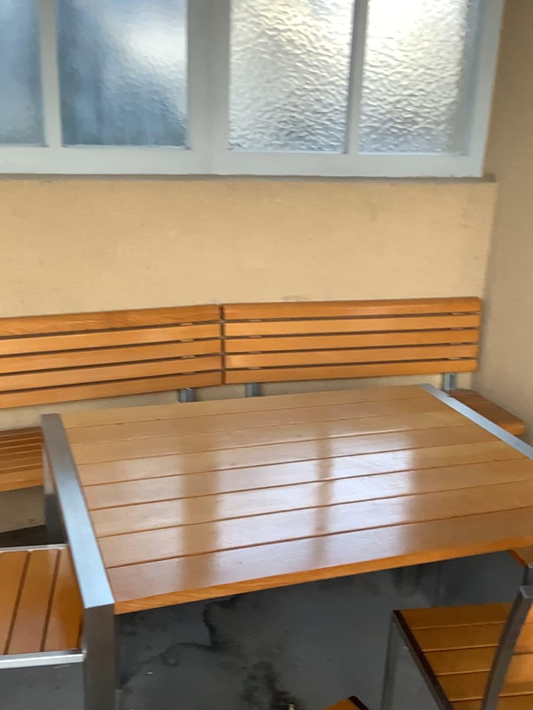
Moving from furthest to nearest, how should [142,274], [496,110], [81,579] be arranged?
[496,110] → [142,274] → [81,579]

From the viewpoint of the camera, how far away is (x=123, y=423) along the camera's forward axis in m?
2.13

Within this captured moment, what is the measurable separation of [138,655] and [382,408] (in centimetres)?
101

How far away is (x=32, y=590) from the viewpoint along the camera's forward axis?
6.10 feet

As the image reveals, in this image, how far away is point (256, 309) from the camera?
3.07 m

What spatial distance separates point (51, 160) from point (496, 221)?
171cm

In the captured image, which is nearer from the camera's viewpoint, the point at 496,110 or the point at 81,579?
the point at 81,579

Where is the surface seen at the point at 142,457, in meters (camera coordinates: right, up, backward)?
(-0.30, -0.25, -1.92)

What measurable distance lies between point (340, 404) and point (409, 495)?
55 centimetres

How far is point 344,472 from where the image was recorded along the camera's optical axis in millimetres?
1891

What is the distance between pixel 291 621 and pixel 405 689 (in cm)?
44

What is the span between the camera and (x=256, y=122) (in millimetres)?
3089

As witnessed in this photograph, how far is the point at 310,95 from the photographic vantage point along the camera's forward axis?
3.13m

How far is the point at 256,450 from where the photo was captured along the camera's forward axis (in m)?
1.99

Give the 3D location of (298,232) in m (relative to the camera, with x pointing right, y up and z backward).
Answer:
(0.12, 0.46, -3.07)

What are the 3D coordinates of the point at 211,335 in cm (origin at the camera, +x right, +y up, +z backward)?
(-21, 7, -302)

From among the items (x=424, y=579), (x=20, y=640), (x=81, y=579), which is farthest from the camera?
(x=424, y=579)

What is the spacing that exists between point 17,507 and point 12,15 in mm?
1599

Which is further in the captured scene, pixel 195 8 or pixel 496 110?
pixel 496 110

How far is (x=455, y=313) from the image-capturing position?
10.8 feet

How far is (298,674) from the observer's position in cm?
229

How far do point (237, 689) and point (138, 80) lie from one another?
2063 mm

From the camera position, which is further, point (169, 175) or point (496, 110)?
point (496, 110)
